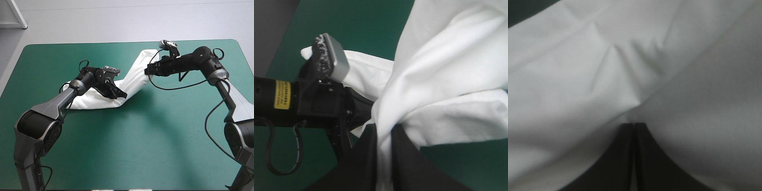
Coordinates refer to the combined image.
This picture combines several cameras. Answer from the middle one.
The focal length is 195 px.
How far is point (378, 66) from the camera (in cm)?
35.0
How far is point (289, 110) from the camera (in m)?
0.22
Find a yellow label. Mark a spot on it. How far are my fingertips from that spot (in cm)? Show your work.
Where the fingertips would meet: at (382, 137), depth ≈ 12.2 cm
Yellow label: at (283, 94), depth ≈ 22.1 cm
Ahead = object depth - fingertip depth = 22.1 - 12.2 = 9.9 cm
Right of the fingertips ≈ -11.0 cm
Down from the fingertips ≈ -2.2 cm
Straight-line distance = sqrt(ahead^2 + right^2 + down^2) = sqrt(9.9^2 + (-11.0)^2 + (-2.2)^2) = 15.0 cm
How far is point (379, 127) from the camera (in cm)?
11.0
